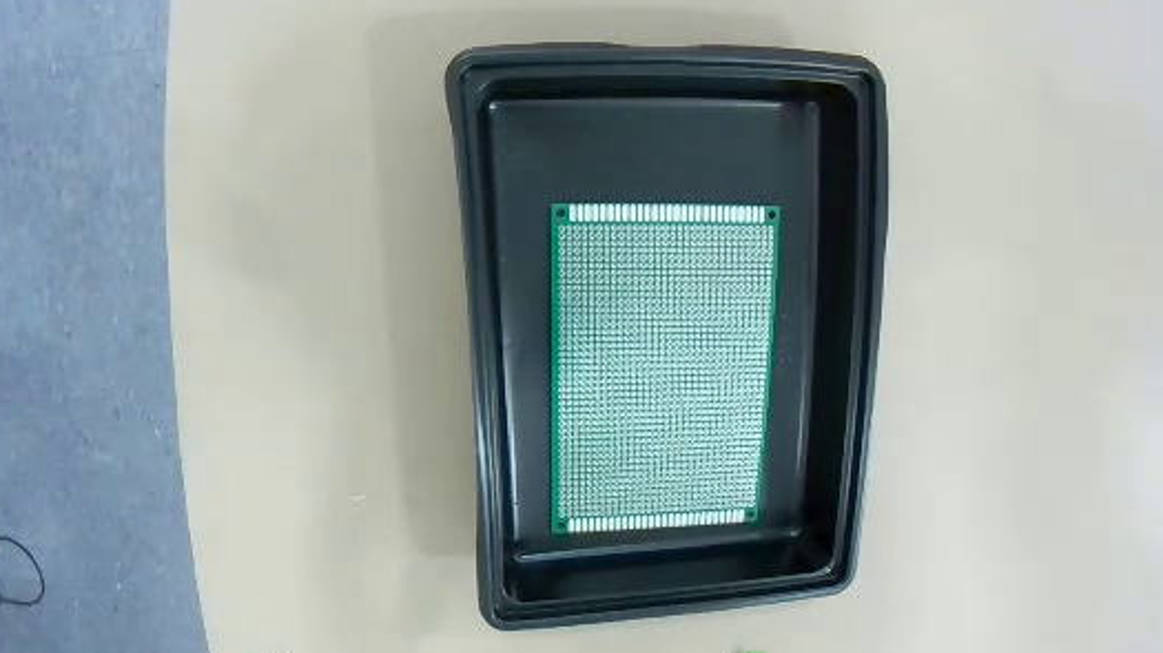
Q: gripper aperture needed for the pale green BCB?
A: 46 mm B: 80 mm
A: B
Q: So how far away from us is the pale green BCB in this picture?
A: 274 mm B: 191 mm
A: A
